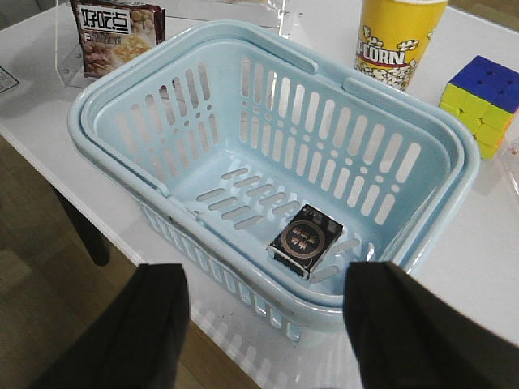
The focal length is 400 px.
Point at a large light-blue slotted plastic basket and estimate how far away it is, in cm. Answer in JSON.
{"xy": [229, 127], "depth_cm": 53.2}
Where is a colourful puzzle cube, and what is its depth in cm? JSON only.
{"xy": [480, 96], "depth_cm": 51.0}
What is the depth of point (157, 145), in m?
0.456
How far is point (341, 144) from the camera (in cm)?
43.4
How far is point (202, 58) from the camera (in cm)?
44.3
